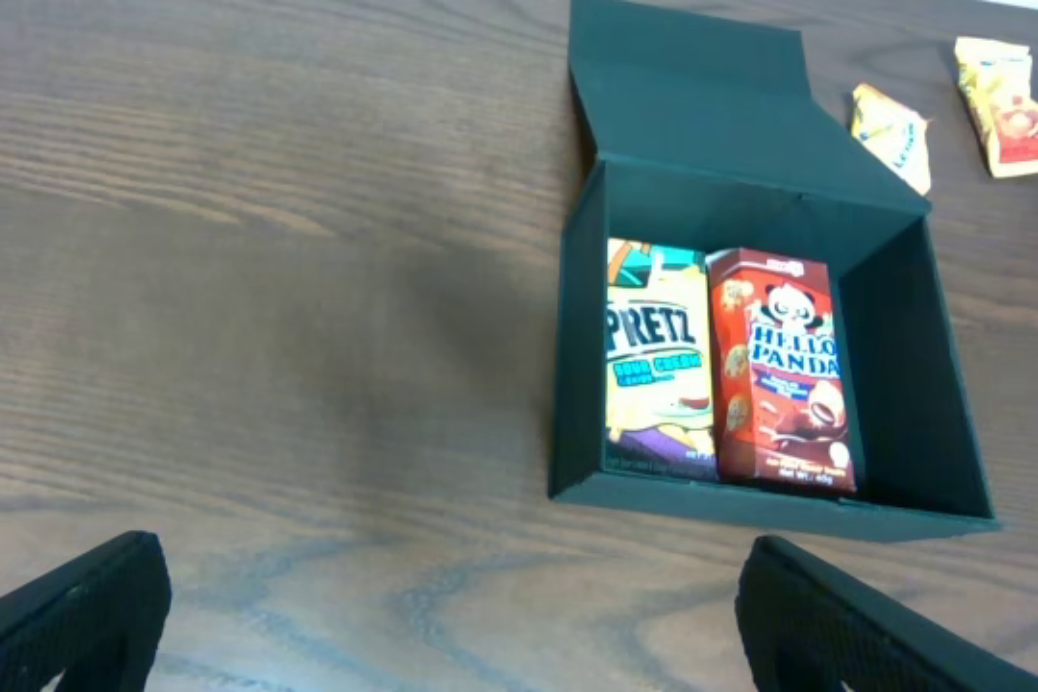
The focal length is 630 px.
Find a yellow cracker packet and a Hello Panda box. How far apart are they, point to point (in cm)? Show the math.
Yellow cracker packet: pixel (890, 127), depth ≈ 46.3 cm
Hello Panda box: pixel (783, 448), depth ≈ 32.6 cm
Gap across the image ≈ 26.8 cm
Depth gap = 46.3 - 32.6 = 13.7 cm
Distance = sqrt(gap across the image^2 + depth gap^2) = sqrt(26.8^2 + 13.7^2) = 30.1 cm
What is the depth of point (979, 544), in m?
0.368
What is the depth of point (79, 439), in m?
0.340
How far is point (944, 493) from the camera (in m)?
0.321
